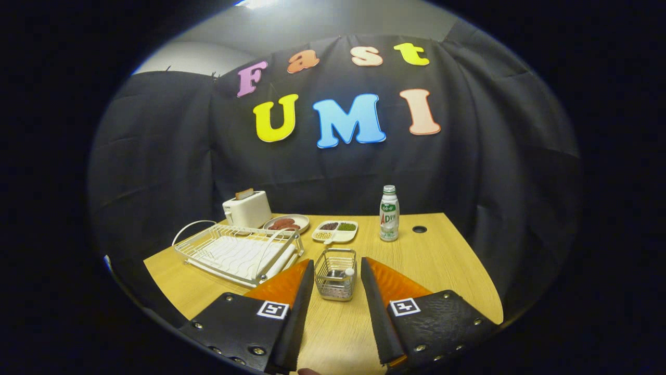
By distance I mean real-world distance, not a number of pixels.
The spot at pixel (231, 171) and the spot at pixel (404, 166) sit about forty inches from each other.
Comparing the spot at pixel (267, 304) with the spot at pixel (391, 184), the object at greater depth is the spot at pixel (391, 184).
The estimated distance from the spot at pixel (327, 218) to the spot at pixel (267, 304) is twenty-eight inches.
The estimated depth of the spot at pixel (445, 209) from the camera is twenty-nine inches.
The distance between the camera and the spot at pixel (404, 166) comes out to twenty-nine inches.
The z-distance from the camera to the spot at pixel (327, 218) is thirty inches.
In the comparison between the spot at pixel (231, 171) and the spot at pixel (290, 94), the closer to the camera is the spot at pixel (290, 94).
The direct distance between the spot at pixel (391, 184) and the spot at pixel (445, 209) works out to thirteen inches.
